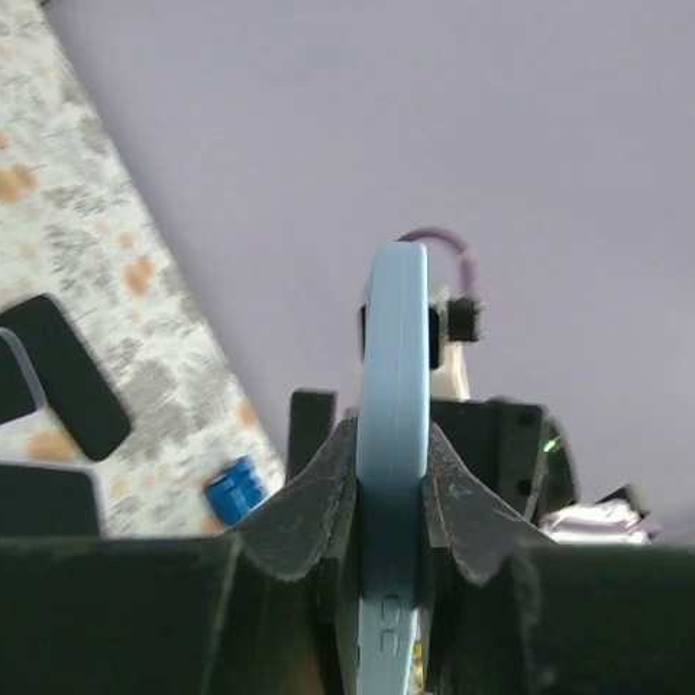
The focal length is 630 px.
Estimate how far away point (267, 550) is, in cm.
7.4
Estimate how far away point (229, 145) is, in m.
0.815
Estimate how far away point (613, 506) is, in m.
0.552
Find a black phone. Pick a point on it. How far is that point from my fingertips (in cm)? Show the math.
Where the fingertips would meet: at (392, 432), depth ≈ 14.9 cm
Black phone: at (89, 409), depth ≈ 55.5 cm
Forward = object depth - fingertip depth = 55.5 - 14.9 = 40.6 cm
Right of the fingertips ≈ -27.7 cm
Down from the fingertips ≈ 3.1 cm
Distance = sqrt(forward^2 + right^2 + down^2) = sqrt(40.6^2 + (-27.7)^2 + 3.1^2) = 49.2 cm
